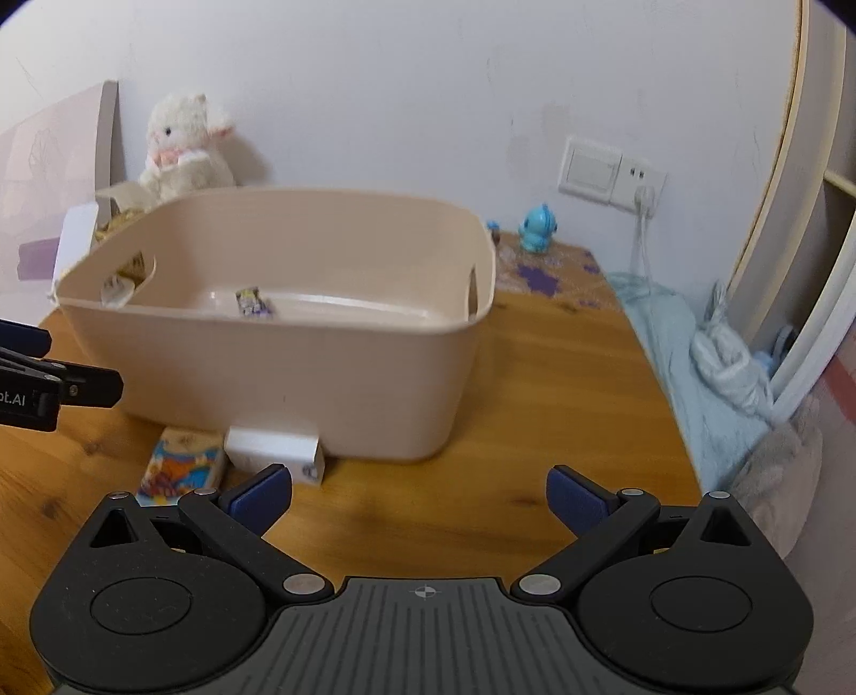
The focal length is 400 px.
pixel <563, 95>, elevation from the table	9.4 in
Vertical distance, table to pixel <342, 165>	3.1 in
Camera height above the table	8.6 in
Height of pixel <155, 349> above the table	3.7 in
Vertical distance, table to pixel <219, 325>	4.5 in
